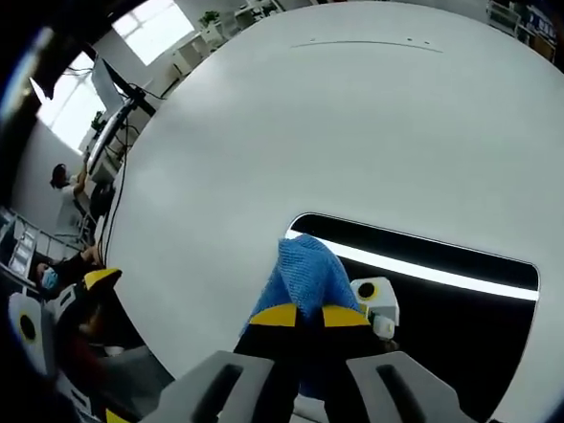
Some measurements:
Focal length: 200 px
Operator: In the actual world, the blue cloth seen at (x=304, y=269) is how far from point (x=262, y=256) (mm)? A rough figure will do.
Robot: Approximately 76 mm.
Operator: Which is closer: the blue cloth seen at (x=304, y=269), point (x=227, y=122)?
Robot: The blue cloth seen at (x=304, y=269).
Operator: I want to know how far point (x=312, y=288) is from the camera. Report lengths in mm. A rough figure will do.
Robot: That's 97 mm.
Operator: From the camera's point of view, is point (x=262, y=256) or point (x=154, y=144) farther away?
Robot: Point (x=154, y=144) is the farther one.
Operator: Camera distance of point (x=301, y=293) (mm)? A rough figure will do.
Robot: The depth is 96 mm.
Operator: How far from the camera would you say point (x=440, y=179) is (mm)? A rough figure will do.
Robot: The camera is 136 mm from point (x=440, y=179).
